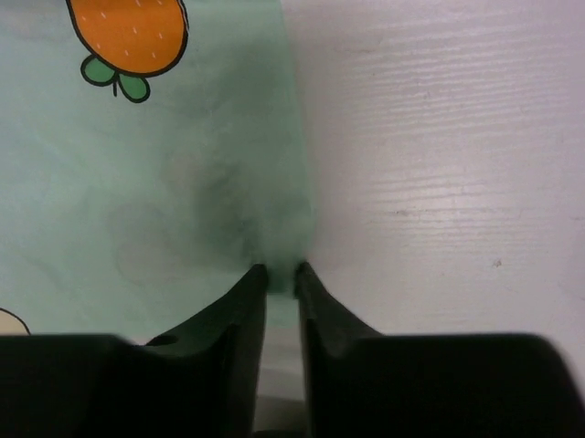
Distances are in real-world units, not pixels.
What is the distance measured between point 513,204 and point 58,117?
16.2 centimetres

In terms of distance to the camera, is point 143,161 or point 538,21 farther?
point 143,161

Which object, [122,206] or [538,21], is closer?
[538,21]

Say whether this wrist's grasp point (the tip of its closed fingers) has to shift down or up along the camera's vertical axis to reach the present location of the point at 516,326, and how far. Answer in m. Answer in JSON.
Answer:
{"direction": "down", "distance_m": 0.026}

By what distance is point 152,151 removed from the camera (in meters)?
0.127

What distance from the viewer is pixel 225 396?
0.201ft

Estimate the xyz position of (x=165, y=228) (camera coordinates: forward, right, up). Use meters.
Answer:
(0.143, -0.051, -0.003)

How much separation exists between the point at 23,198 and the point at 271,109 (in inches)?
4.16

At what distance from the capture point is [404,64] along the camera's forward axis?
10.7cm

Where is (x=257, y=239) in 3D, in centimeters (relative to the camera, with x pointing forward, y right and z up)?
(14.2, -1.5, -0.7)

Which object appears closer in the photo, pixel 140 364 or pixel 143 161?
pixel 140 364

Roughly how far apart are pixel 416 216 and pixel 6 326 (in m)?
0.201

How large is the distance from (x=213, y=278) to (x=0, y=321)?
0.380 feet

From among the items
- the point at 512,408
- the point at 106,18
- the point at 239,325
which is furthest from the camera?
the point at 106,18

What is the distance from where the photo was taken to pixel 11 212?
0.144 meters

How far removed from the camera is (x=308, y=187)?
0.129 m

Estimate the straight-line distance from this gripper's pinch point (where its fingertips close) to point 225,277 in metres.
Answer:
0.025

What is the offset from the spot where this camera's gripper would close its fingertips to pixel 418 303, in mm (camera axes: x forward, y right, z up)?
(4, 58, -16)

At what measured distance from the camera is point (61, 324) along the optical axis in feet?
0.571

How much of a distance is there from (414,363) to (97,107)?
0.127 metres

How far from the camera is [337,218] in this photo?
13.5 cm

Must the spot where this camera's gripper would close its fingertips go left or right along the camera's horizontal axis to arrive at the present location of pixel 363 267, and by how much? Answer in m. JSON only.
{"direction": "right", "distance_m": 0.033}

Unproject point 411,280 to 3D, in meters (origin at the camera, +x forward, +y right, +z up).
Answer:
(0.147, 0.048, -0.024)

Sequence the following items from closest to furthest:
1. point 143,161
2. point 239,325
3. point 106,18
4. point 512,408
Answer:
point 512,408 → point 239,325 → point 106,18 → point 143,161

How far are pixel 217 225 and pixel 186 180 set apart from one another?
0.021 m

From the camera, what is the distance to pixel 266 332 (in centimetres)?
16.8

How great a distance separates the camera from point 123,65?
0.369 feet
